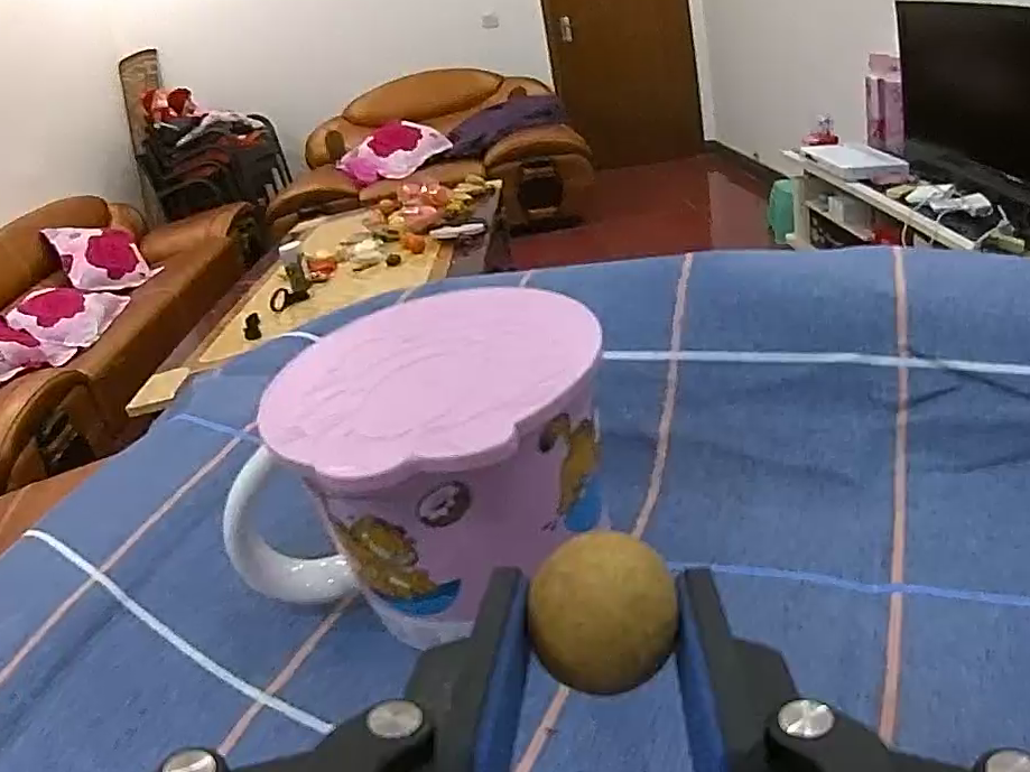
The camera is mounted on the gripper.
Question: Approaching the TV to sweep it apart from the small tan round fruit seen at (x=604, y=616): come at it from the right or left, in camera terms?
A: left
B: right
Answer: A

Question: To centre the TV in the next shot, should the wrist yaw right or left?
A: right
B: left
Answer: A

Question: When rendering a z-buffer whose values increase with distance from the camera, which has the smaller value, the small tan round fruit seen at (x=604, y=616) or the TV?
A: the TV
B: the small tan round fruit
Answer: B

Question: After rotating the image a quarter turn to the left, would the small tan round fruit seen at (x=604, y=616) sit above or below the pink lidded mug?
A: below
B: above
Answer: B

